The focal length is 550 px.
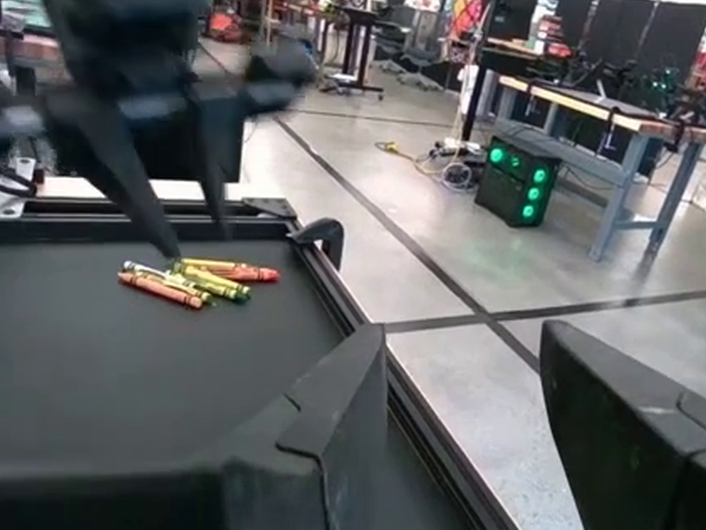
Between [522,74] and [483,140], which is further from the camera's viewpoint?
[483,140]

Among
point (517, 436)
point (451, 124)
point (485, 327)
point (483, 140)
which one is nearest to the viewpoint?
point (517, 436)

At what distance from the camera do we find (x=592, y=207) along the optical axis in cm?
367.2

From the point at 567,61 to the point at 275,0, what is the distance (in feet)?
9.114

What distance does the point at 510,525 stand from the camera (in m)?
0.332

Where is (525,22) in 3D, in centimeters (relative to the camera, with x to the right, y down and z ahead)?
(119.2, -167.1, 362.1)

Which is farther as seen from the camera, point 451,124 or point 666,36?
point 451,124

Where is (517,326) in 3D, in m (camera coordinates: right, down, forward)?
(0.701, 0.260, 2.262)

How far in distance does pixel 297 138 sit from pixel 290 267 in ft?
12.554

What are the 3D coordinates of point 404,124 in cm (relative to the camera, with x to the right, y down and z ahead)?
(48.5, -128.2, 495.7)

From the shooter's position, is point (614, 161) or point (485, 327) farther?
point (614, 161)

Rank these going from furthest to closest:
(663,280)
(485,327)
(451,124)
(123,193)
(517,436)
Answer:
(451,124) > (663,280) > (485,327) > (517,436) > (123,193)

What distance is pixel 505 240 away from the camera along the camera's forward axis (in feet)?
10.201

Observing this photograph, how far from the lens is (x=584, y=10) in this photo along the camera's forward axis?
10.854ft

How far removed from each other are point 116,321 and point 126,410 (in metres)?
0.116

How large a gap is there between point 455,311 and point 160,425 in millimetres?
1996

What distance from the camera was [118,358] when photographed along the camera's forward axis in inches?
17.81

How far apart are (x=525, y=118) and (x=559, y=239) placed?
3.148 ft

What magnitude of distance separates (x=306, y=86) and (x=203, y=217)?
15.13 inches

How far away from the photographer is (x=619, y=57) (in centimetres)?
316.4

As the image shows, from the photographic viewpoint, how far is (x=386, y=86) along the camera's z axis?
5.558m

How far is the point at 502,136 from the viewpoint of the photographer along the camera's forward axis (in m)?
3.442

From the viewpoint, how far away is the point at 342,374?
0.272ft
